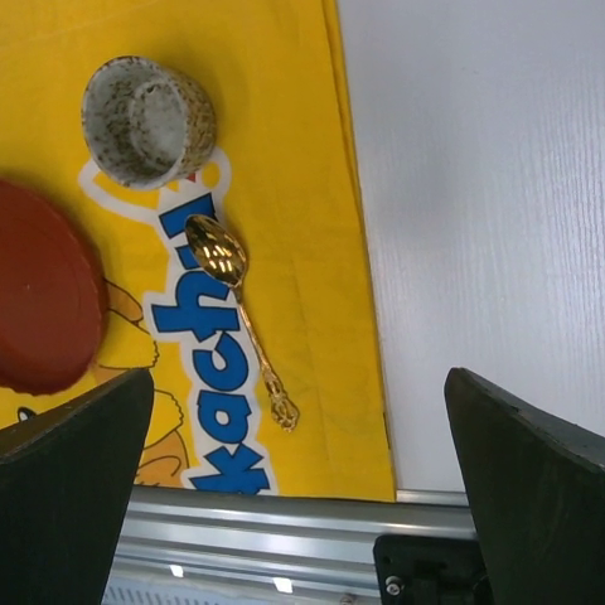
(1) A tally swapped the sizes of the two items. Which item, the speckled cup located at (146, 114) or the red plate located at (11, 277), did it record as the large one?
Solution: The speckled cup
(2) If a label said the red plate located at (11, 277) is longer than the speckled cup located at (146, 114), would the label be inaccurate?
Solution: No
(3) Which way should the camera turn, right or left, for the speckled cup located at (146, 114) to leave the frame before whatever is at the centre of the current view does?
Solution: Right
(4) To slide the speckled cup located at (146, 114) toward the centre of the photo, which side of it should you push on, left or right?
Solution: Left
